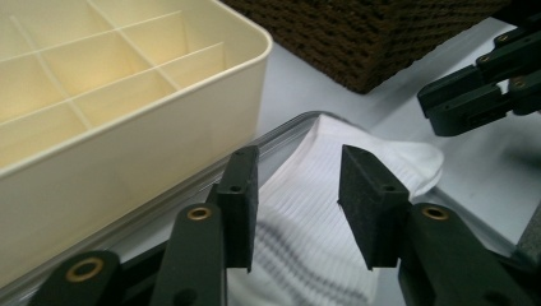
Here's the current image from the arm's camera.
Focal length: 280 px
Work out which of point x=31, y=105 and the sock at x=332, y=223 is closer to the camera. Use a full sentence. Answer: Checking point x=31, y=105 against the sock at x=332, y=223, the one with less depth is the sock at x=332, y=223.
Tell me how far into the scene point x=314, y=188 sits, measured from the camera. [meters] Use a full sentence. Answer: In camera coordinates, point x=314, y=188 has a depth of 0.192m.
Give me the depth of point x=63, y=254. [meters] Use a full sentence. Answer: Looking through the camera, point x=63, y=254 is about 0.152m away.
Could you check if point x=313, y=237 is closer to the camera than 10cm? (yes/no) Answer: No
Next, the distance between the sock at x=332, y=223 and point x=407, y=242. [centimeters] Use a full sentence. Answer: Going straight from the sock at x=332, y=223 to point x=407, y=242 covers 10.8cm.
